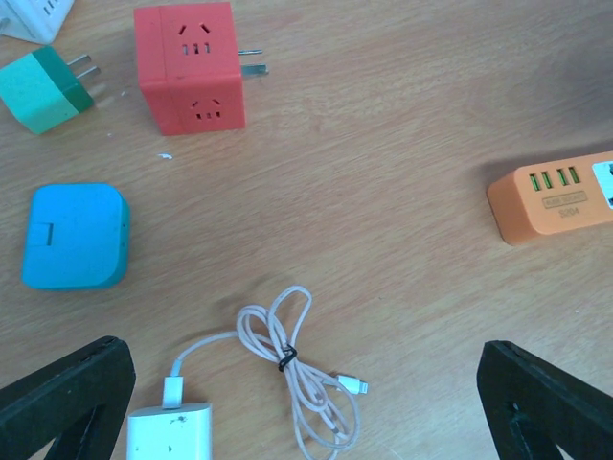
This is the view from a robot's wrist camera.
right of the claw: the green plug at (x=41, y=91)? True or false? False.
How should I move — left/right, up/down — so the gripper aims at the white rectangular plastic charger block at (x=34, y=21)? Answer in a sentence. Translate 188 millimeters to the left and 87 millimeters up.
For alignment with the red cube socket at (x=190, y=71), would you move the gripper left or right? Answer in a sentence. That's left.
What forward distance along the gripper's pointing direction separates the fingertips from the white rectangular plastic charger block at (x=34, y=21)? Tell me briefly. About 216 millimeters.
